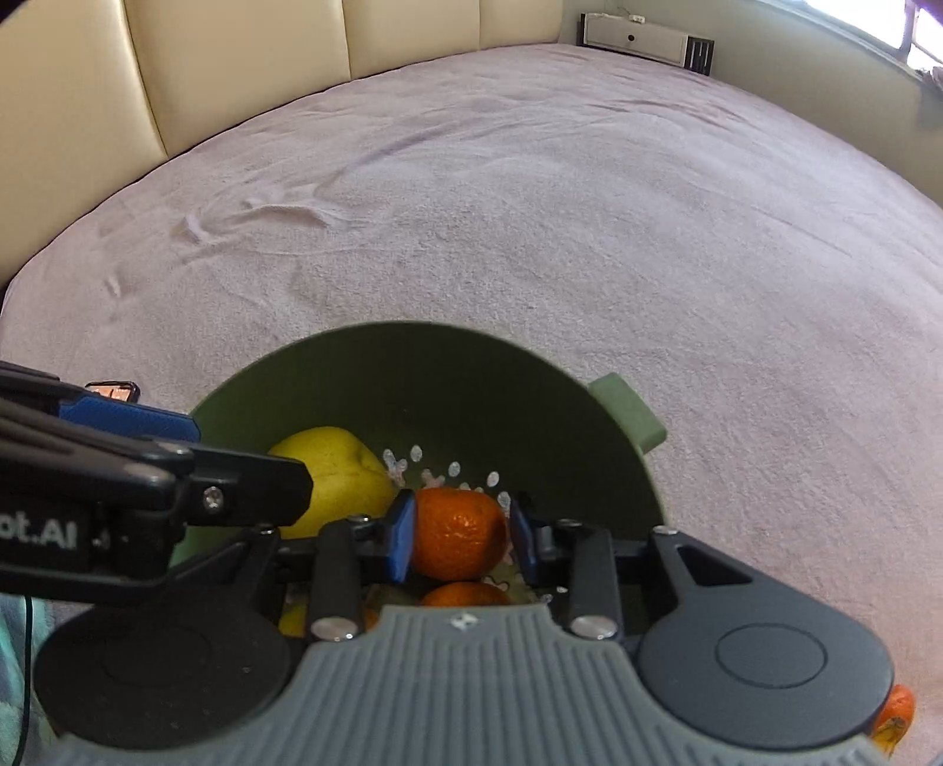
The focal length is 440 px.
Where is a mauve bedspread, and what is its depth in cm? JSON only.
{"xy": [589, 207], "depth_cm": 38.3}
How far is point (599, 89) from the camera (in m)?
0.704
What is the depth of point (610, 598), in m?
0.064
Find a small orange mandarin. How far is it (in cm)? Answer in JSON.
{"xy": [460, 534], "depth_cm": 14.0}
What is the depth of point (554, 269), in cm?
32.1
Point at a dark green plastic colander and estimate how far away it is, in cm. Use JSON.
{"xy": [437, 389], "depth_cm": 19.3}
